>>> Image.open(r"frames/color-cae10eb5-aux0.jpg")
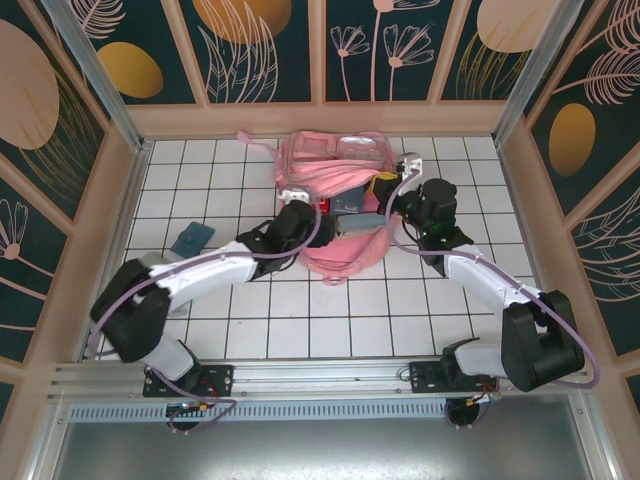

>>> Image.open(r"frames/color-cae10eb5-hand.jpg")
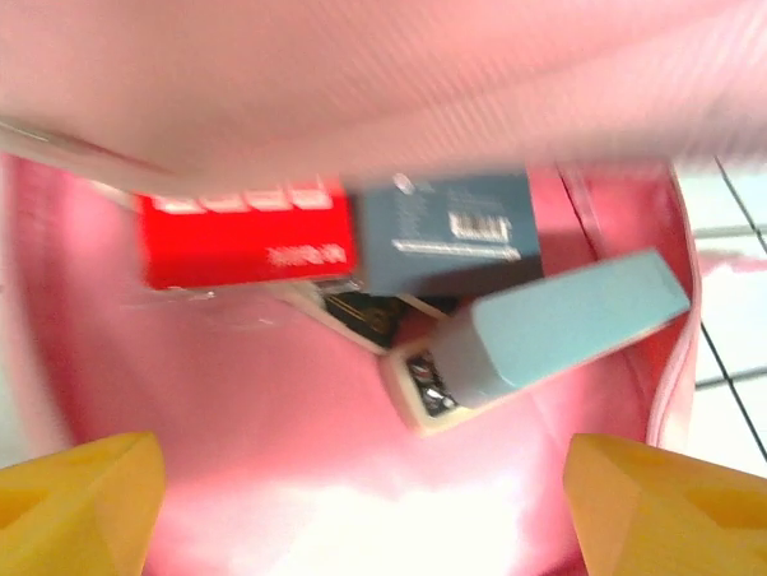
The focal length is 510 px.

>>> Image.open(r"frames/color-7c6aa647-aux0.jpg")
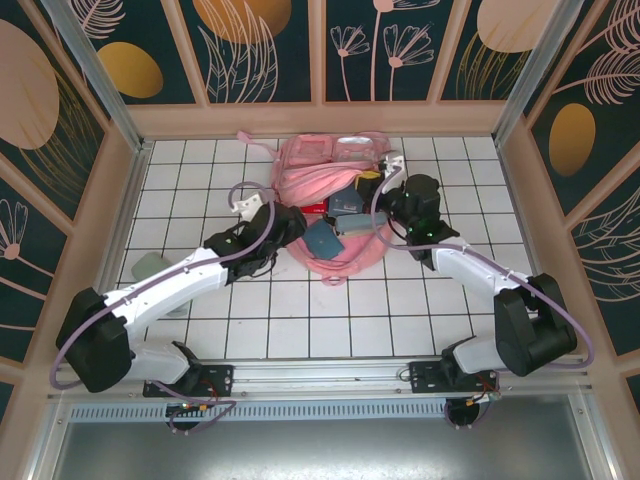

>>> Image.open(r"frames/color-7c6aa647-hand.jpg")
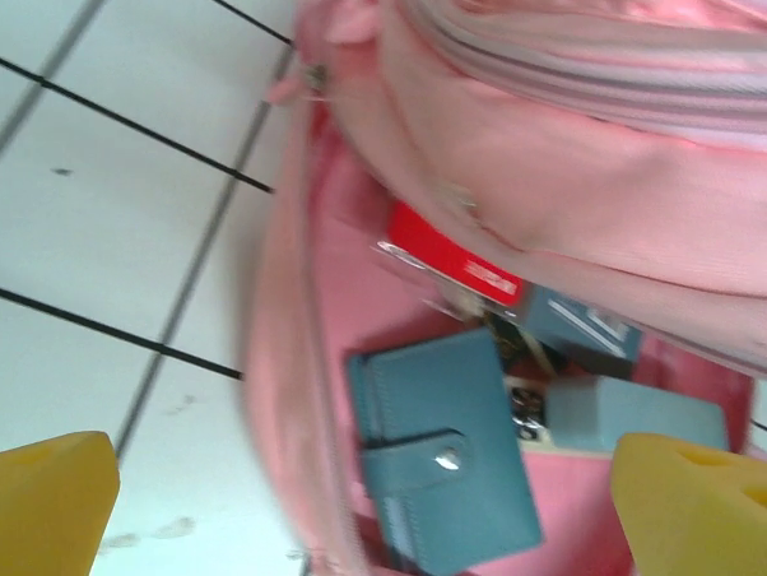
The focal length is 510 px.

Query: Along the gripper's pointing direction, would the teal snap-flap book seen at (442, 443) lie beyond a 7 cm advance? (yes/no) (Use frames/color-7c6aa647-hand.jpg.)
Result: yes
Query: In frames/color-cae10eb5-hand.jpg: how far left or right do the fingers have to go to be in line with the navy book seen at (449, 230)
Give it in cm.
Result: right by 3.8 cm
